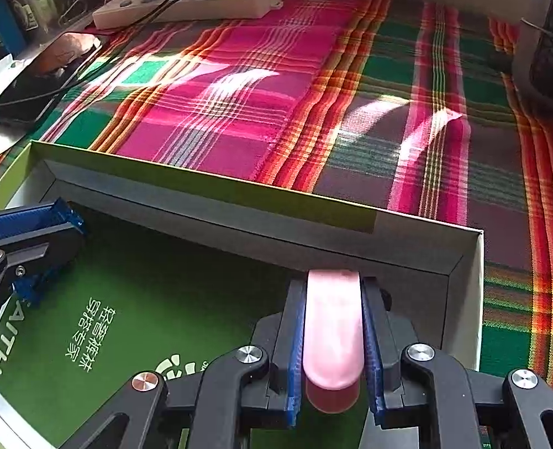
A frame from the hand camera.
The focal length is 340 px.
How far do you reckon the point at x=301, y=3 is from the point at x=309, y=325? [cm]
34.7cm

Please verify whether the lens is less than 10cm from the point at x=225, y=156. Yes or no?
No

Any idea how far the point at x=506, y=268 is from the point at x=414, y=243? [cm]
5.7cm

What's the z-distance of the point at x=309, y=325 from the camera? [cm]
10.0cm

Say whether the point at x=506, y=268 sits closer to the lens than the point at x=417, y=179 does. Yes or no?
Yes

Say how far the point at x=419, y=268 is from the point at x=225, y=156. [cm]
11.8cm

